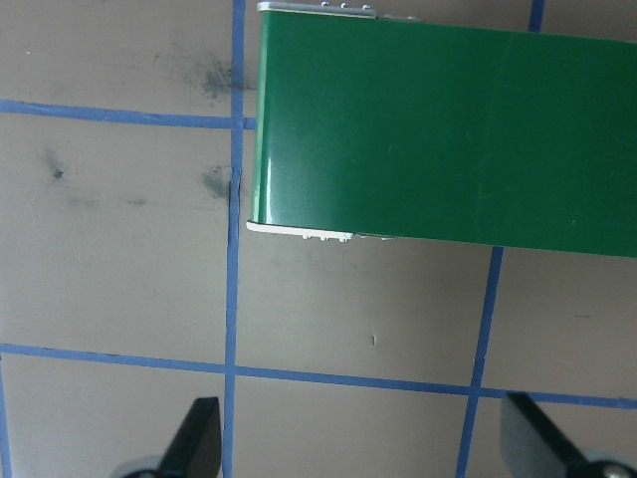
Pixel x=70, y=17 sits 15 inches from the camera.
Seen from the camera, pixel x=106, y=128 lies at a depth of 16 inches.
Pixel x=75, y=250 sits 17 inches from the camera.
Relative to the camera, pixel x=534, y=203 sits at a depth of 13 inches.
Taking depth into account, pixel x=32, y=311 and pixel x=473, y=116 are 17 inches apart.
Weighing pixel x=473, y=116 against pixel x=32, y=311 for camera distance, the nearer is pixel x=473, y=116.
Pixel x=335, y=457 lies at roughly 19 inches from the camera.
